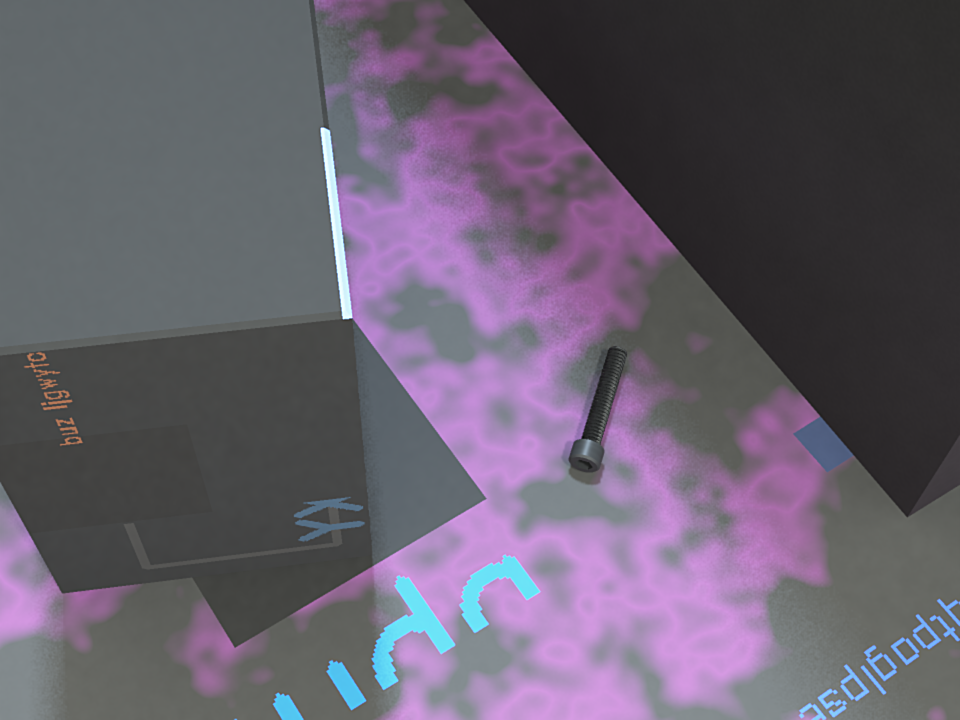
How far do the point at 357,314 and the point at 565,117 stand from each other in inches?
2.73

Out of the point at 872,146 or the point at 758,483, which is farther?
the point at 758,483

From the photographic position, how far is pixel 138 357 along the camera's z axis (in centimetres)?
19.7

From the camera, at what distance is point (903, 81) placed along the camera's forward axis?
21.5 centimetres

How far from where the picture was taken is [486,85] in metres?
0.326

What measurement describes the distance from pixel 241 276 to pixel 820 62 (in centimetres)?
10.0

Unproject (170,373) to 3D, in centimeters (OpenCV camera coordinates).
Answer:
(-4.3, 0.2, 20.2)

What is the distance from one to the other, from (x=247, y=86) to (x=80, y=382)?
0.171 ft

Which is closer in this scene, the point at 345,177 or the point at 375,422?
the point at 375,422

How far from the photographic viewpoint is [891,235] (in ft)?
0.771

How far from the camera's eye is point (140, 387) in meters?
0.203

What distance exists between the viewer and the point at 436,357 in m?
0.287

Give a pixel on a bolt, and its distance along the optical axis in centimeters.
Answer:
(598,414), 27.5 centimeters

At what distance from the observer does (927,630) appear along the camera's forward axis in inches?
10.18

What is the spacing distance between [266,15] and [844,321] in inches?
4.52

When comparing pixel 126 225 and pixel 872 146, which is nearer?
pixel 126 225

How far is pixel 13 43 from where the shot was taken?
0.724 feet

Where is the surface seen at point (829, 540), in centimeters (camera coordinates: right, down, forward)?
(6.5, 3.4, 26.8)
